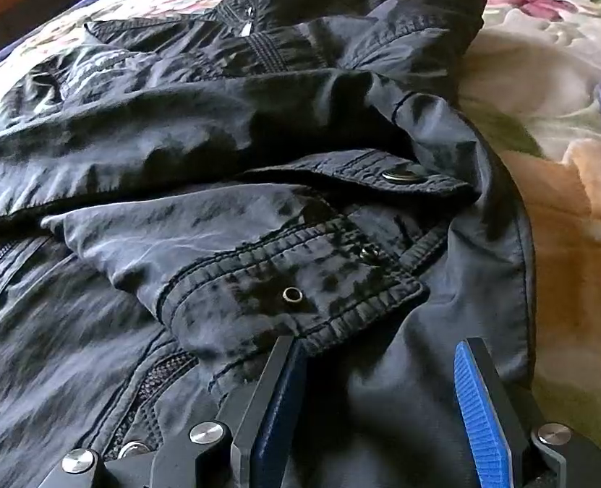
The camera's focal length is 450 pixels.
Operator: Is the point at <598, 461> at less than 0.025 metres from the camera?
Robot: nope
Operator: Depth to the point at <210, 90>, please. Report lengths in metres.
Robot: approximately 0.220 metres
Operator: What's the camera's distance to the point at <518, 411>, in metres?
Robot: approximately 0.080 metres
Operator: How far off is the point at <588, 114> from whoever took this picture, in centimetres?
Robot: approximately 25.5 centimetres
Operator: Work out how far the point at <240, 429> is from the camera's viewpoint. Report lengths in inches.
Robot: approximately 3.2 inches
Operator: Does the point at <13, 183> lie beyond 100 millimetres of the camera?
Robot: yep
